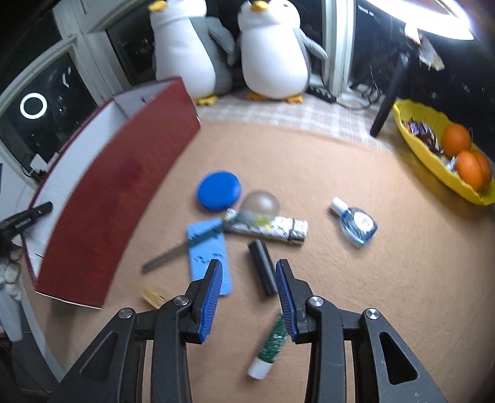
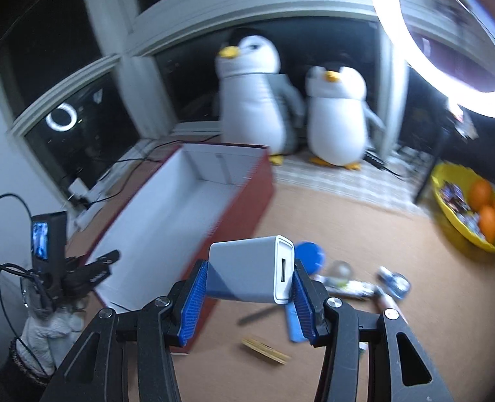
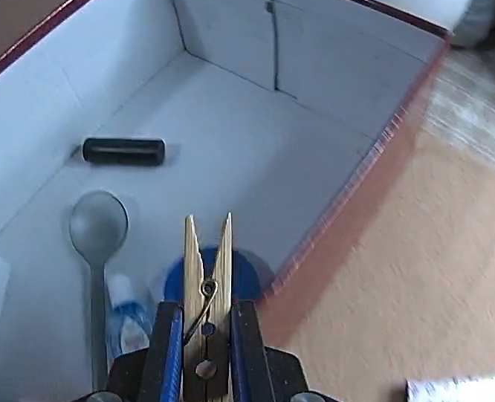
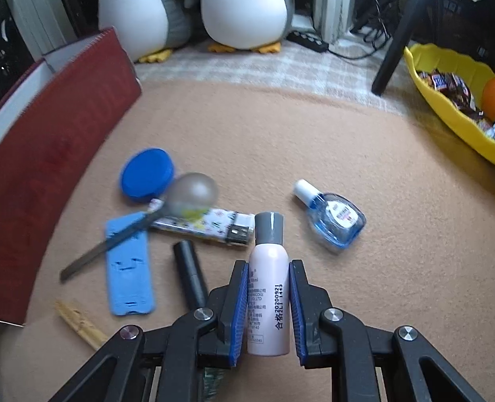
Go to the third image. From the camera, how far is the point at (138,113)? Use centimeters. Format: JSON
{"estimate_cm": 30.7}
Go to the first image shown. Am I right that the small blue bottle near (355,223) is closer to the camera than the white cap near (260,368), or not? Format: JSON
{"estimate": false}
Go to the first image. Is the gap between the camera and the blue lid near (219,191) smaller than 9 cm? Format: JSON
{"estimate": false}
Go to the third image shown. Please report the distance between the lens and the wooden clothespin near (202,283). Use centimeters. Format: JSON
{"estimate_cm": 11.8}
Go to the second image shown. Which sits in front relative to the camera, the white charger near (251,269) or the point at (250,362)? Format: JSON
{"estimate": "white charger near (251,269)"}
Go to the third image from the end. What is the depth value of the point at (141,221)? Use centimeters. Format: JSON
{"estimate_cm": 32.3}
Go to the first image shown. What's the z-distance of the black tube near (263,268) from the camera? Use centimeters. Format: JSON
{"estimate_cm": 16.0}
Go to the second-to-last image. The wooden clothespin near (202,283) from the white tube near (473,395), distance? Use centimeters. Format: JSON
{"estimate_cm": 16.5}
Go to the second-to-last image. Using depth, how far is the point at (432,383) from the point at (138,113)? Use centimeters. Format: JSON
{"estimate_cm": 24.9}
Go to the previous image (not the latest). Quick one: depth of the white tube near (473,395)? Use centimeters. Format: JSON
{"estimate_cm": 19.5}
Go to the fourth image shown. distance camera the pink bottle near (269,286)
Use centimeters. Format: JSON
{"estimate_cm": 10.6}
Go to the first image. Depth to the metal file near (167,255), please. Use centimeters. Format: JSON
{"estimate_cm": 18.7}
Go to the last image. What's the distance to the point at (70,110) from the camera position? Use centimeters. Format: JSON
{"estimate_cm": 18.0}
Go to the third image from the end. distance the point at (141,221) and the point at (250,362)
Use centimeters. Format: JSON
{"estimate_cm": 28.9}
